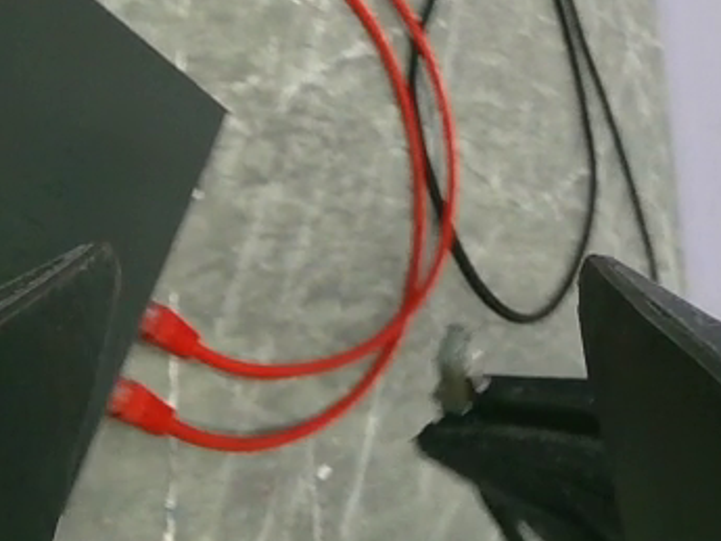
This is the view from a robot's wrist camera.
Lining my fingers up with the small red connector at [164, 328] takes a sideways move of seven centimetres left.
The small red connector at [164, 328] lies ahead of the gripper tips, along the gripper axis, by six centimetres.
